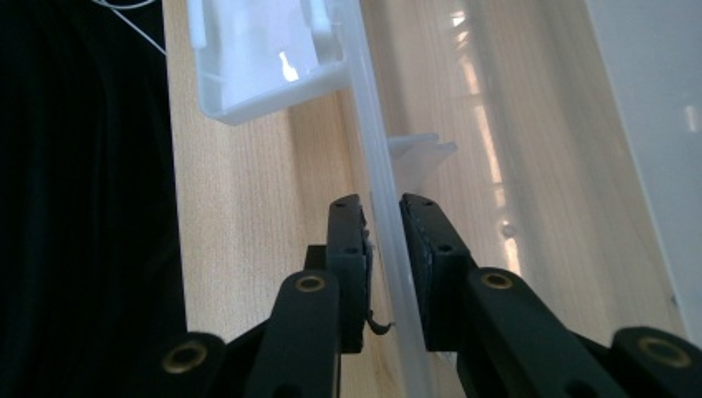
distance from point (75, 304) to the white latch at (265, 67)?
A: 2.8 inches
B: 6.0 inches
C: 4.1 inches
B
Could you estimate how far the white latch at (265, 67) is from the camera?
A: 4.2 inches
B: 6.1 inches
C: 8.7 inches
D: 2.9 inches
A
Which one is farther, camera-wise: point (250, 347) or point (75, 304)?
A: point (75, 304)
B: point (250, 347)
A
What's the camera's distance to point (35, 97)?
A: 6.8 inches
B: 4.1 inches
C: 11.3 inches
A
